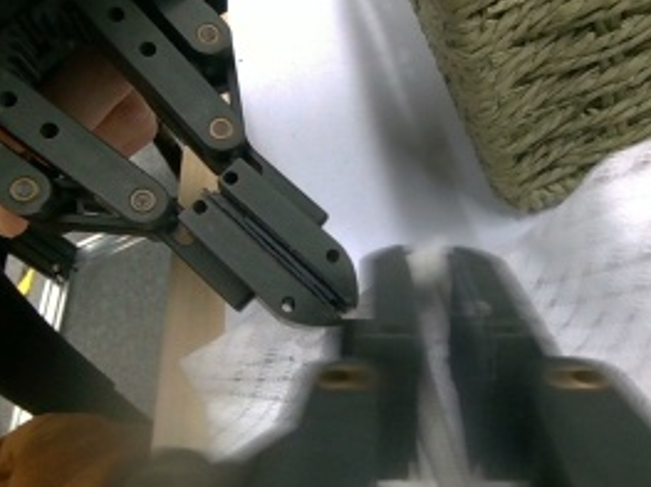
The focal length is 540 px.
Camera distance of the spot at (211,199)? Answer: 12 centimeters
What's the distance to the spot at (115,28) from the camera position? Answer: 12 centimeters
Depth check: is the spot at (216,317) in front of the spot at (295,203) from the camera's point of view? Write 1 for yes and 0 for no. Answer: 0
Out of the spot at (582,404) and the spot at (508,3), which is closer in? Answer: The spot at (582,404)
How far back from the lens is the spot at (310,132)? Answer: 22 centimeters
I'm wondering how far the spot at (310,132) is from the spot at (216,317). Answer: 8 centimeters
